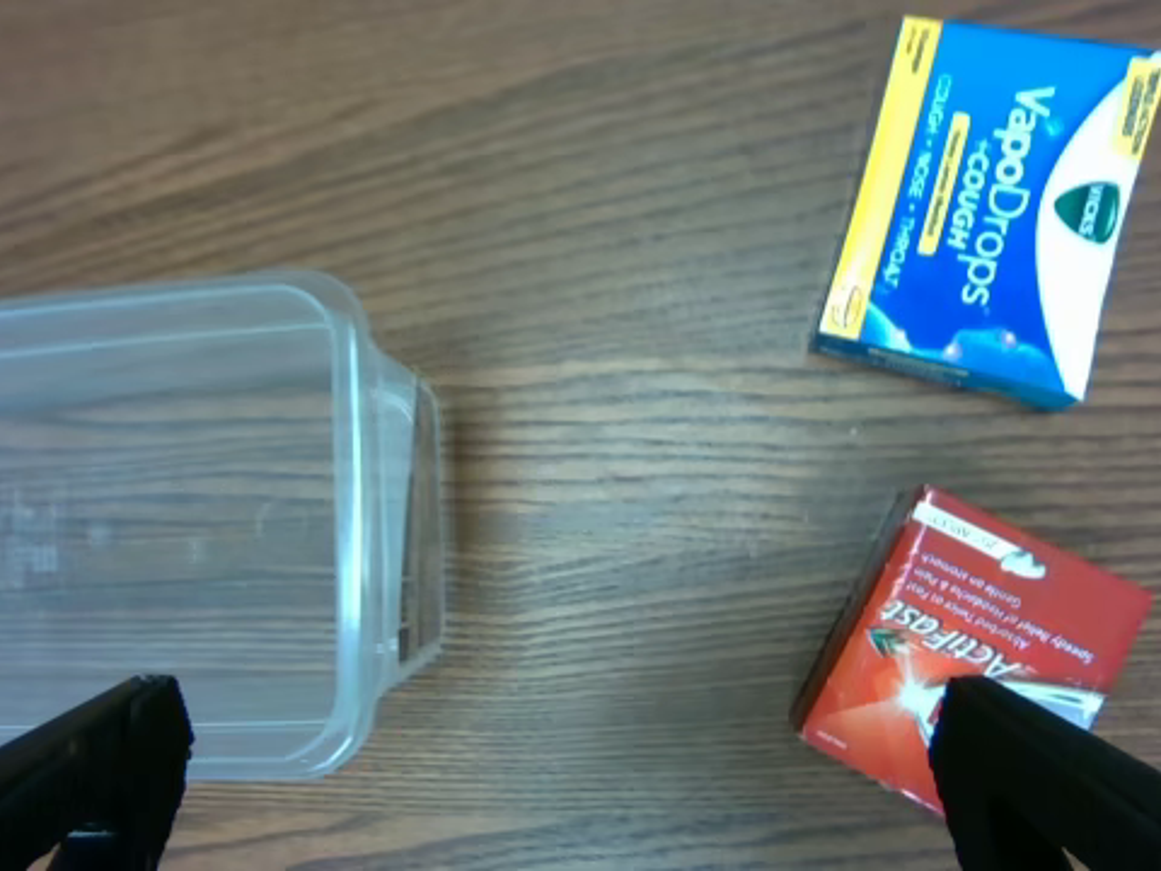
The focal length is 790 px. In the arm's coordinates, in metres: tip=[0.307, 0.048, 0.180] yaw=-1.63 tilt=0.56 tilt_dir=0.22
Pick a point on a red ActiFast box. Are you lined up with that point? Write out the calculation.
Red ActiFast box: at (978, 603)
Where the gripper would land: (641, 586)
Gap right in the image ≈ 0.103 m
Gap up in the image ≈ 0.000 m
Image right, in the arm's axes = (cos(yaw), sin(yaw)) = (cos(-1.63), sin(-1.63)) = (-0.059, -0.998)
Image up, in the arm's axes = (-sin(yaw), cos(yaw)) = (0.998, -0.059)
Move = gap right × image right + gap up × image up = 0.103 × (-0.059, -0.998) + 0.000 × (0.998, -0.059) = (-0.006, -0.103) m
Target = tip + move = (0.307, 0.048) + (-0.006, -0.103) = (0.301, -0.055) m
Length of the move = √((-0.006)² + (-0.103)²) = 0.103 m
Lined up (within 0.02 m)? 0.103 ≥ 0.02, so no
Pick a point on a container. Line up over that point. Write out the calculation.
Container: at (112, 473)
Where the gripper would land: (641, 586)
Gap right in the image ≈ -0.222 m
Gap up in the image ≈ 0.041 m
Image right, in the arm's axes = (cos(yaw), sin(yaw)) = (cos(-1.63), sin(-1.63)) = (-0.059, -0.998)
Image up, in the arm's axes = (-sin(yaw), cos(yaw)) = (0.998, -0.059)
Move = gap right × image right + gap up × image up = -0.222 × (-0.059, -0.998) + 0.041 × (0.998, -0.059) = (0.054, 0.219) m
Target = tip + move = (0.307, 0.048) + (0.054, 0.219) = (0.361, 0.267) m
Length of the move = √(0.054² + 0.219²) = 0.226 m
Lined up to begin with (within 0.02 m)? 0.226 ≥ 0.02, so no
